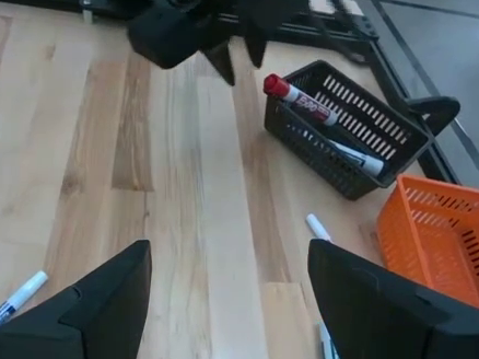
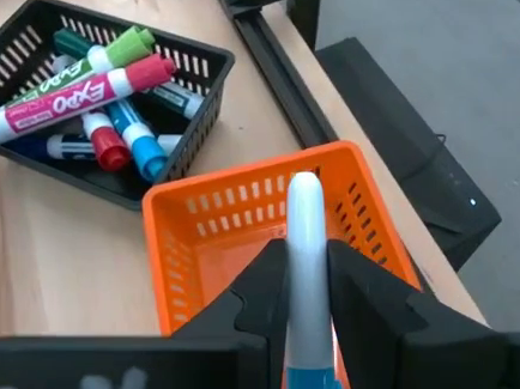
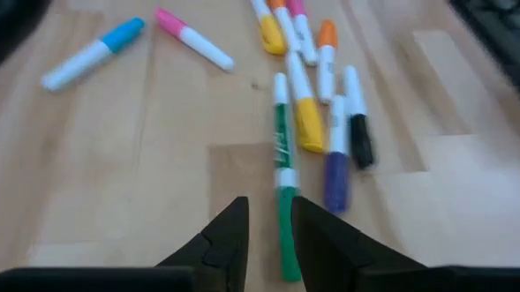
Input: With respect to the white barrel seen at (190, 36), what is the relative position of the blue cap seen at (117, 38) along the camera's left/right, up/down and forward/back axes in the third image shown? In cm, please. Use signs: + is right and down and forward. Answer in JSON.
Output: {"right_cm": -5.3, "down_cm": 0.3, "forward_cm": -0.3}
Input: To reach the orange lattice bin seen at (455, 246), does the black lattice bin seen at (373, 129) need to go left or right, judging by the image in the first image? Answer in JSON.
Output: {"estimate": "right"}
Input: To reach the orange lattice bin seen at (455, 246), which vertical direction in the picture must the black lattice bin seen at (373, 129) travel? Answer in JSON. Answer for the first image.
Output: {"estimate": "down"}
